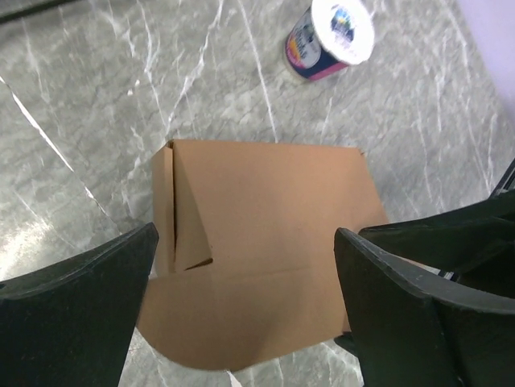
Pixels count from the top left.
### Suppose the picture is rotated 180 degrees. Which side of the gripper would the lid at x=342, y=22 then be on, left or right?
left

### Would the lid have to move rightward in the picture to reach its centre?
no

